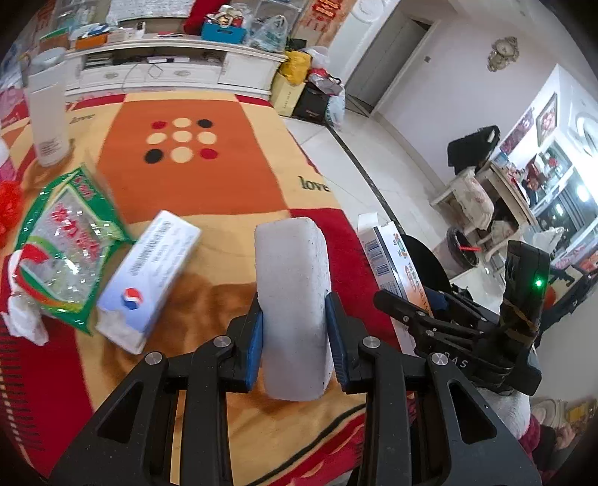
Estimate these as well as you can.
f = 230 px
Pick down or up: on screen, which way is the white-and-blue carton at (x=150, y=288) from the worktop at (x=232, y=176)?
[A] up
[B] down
[B]
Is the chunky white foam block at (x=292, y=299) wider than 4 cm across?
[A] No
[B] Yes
[A]
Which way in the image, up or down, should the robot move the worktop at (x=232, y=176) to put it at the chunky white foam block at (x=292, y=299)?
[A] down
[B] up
[A]
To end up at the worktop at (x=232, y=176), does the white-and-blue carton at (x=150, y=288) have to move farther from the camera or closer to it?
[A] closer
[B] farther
[B]
